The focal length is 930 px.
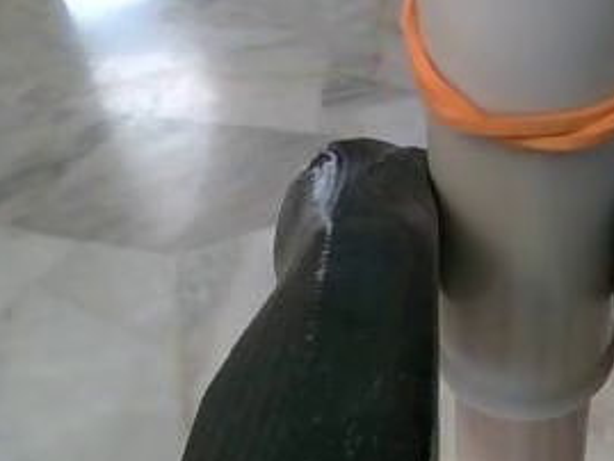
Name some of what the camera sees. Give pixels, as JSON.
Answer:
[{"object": "orange rubber band", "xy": [537, 128]}]

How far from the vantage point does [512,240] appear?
0.288 ft

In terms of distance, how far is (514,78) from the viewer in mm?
73

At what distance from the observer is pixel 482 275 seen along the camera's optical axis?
9.4cm

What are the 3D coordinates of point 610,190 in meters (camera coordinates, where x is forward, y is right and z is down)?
(0.084, 0.028, -0.004)

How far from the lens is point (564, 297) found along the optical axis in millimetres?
95

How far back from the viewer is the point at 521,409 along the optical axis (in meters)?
0.110

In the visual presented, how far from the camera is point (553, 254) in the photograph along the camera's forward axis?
3.50 inches

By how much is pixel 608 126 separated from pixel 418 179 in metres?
0.020

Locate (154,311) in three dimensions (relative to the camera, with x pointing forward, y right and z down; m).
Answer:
(1.246, -0.188, 0.100)

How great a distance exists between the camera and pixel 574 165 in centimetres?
7.9

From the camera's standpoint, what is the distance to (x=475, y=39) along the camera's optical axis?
7.3cm
